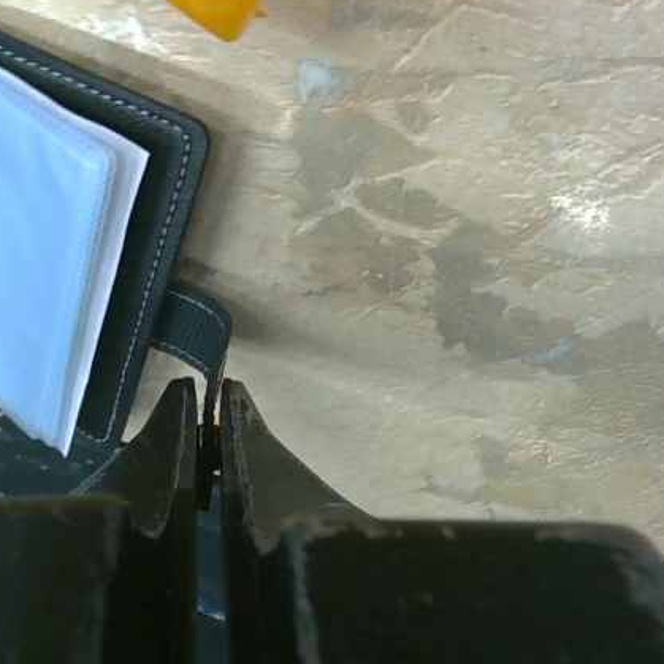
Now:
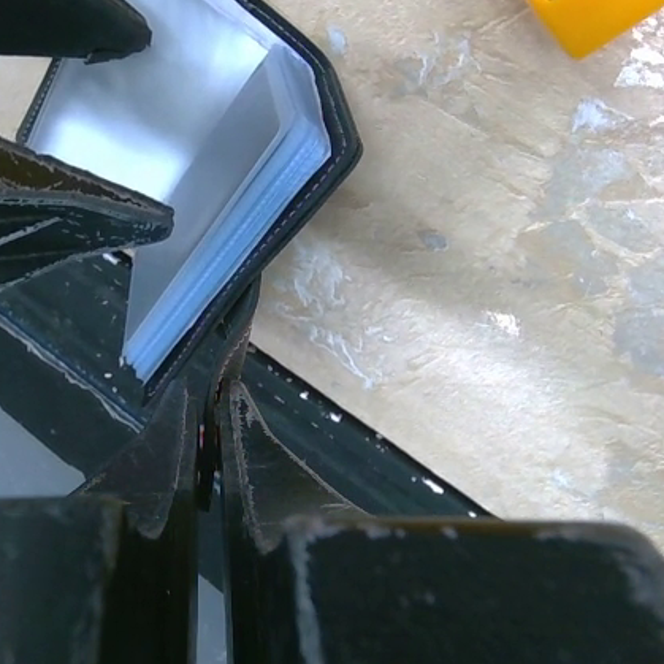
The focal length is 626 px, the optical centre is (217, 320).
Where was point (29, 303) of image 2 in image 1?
out of view
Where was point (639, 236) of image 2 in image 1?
[426, 211]
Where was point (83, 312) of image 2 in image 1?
out of view
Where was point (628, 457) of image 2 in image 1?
[498, 449]
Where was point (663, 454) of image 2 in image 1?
[533, 438]
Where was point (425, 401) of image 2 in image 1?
hidden
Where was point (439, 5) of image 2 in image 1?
out of view
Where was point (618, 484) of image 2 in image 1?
[497, 477]
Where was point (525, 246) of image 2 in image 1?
[303, 251]
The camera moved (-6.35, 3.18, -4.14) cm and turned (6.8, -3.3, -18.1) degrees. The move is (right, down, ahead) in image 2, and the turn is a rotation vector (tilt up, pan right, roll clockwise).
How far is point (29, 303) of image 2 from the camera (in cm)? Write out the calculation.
Same point in image 1: out of view, so can't triangulate
Estimated depth ≈ 28.7 cm
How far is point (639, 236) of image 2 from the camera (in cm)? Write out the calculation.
Same point in image 1: (426, 211)
Lens distortion: too large to triangulate
Estimated depth ≈ 17.3 cm
